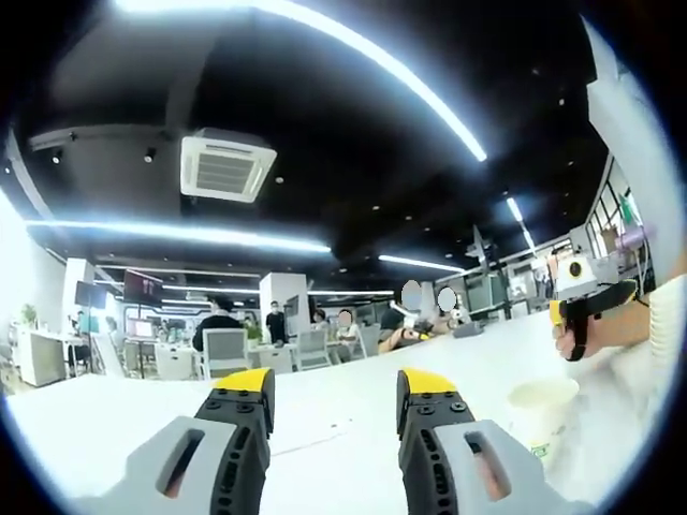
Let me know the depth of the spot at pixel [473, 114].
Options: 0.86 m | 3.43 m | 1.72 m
1.72 m
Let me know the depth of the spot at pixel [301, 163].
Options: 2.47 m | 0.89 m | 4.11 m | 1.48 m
2.47 m
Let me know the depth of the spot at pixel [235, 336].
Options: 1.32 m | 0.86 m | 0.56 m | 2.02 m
2.02 m
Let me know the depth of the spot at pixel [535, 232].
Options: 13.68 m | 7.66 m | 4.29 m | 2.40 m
4.29 m
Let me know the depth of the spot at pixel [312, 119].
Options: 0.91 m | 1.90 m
1.90 m
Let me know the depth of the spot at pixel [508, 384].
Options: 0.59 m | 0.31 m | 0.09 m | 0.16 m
0.31 m
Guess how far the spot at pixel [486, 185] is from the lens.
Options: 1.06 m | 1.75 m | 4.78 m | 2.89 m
2.89 m
